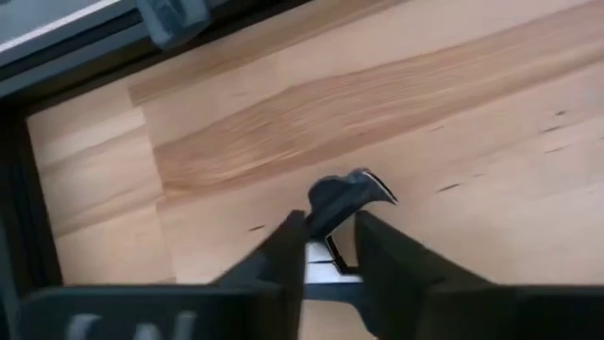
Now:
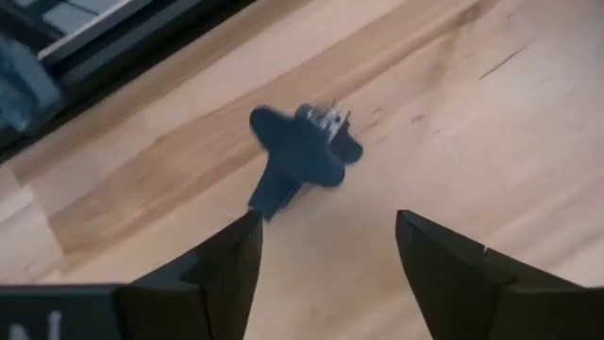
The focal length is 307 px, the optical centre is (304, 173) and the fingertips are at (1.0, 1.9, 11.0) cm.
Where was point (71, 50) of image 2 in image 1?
out of view
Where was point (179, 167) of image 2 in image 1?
[304, 127]
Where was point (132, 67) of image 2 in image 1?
[281, 0]
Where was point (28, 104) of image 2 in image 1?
[176, 16]
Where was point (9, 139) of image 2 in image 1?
[140, 51]
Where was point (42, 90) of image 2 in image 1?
[192, 4]
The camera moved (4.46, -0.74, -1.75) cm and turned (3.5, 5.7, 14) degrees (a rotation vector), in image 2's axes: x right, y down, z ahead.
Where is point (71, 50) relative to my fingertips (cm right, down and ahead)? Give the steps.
Same point in image 1: out of view, so can't triangulate
Depth ≈ 13.9 cm
Right of the camera ≈ -10.7 cm
Down from the camera ≈ -5.6 cm
From the fingertips = (right, down, depth) − fingertips = (-10.7, -5.6, 13.9) − (1.0, 1.9, 11.0) = (-11.7, -7.5, 2.9) cm
Between the fingers? no
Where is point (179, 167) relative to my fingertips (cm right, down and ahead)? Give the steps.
Same point in image 1: (304, 127)
Lens distortion: small
Without the rotation = (304, 127) rotated by (-3.5, -5.7, -14) degrees = (265, 151)
Shift in x = 265 − 179 = 86 px
Pixels from centre = 265 − 304 = -39 px
Depth = (focal length × move right − pixels from centre × move ahead) / shift = (307 × 4.46 − (-39) × (-1.75)) / 86 = (1369.22 − 68.25) / 86 = 1300.97 / 86 = 15.1 cm
Right of the camera = (x − centre x) × depth / focal length = (179 − 304) × 15.1 / 307 = -6.1 cm
Down from the camera = (y − centre y) × depth / focal length = (167 − 173) × 15.1 / 307 = -0.3 cm
From the fingertips = (right, down, depth) − fingertips = (-6.1, -0.3, 15.1) − (1.0, 1.9, 11.0) = (-7.1, -2.2, 4.1) cm
Between the fingers? no
